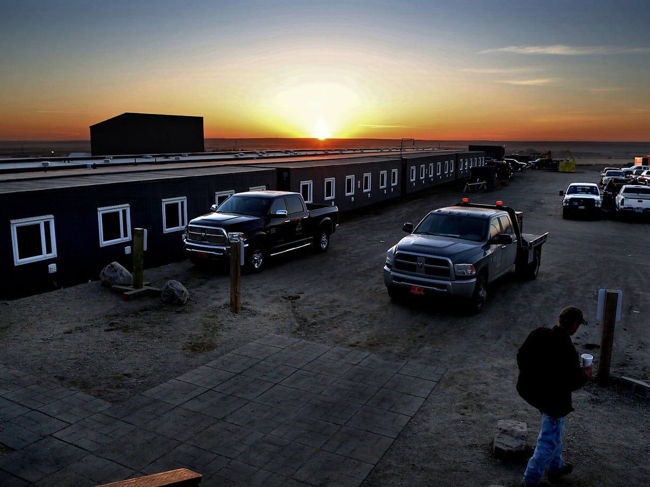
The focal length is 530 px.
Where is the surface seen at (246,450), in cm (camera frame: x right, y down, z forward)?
(-94, 250, 647)

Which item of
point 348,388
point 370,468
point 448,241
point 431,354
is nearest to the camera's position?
point 370,468

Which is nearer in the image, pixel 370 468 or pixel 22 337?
pixel 370 468

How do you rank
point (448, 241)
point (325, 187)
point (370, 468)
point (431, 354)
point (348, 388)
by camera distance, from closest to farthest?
point (370, 468)
point (348, 388)
point (431, 354)
point (448, 241)
point (325, 187)

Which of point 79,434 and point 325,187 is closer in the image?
point 79,434

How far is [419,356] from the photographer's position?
9.57 m

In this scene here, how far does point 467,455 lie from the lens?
636 centimetres

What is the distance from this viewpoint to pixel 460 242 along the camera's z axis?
12.1 metres

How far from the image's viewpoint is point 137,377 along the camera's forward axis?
853 cm

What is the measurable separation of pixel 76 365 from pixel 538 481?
283 inches

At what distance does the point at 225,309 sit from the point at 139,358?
304cm

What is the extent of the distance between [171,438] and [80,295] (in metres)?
7.64

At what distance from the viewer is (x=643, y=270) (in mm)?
16640

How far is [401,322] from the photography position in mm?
11428

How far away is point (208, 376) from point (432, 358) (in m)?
3.88

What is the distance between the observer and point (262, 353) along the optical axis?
9620mm

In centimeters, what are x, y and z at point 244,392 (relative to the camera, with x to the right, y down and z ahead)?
(-121, 223, 806)

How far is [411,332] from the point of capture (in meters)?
10.8

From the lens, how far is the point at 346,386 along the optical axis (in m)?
8.27

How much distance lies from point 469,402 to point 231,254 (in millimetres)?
6172

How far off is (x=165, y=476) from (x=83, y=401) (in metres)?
3.29

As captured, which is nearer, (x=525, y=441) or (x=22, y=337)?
(x=525, y=441)

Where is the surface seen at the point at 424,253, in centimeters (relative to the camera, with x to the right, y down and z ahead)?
(218, 21, 1161)
